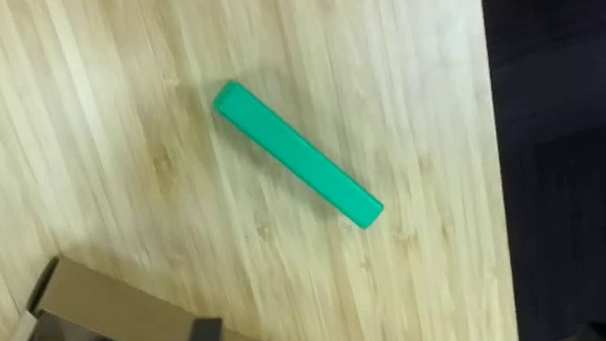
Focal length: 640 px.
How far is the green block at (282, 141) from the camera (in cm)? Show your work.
True size ≈ 9.1 cm
Edge pixels: (221, 91), (375, 217)
Apparent size = √((375 - 221)² + (217 - 91)²) = 199 px
Distance from the camera = focal length × true size / apparent size = 640 × 9.1 / 199 = 29.3 cm
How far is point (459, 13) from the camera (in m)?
0.306
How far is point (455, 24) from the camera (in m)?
0.308
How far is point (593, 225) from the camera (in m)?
1.321
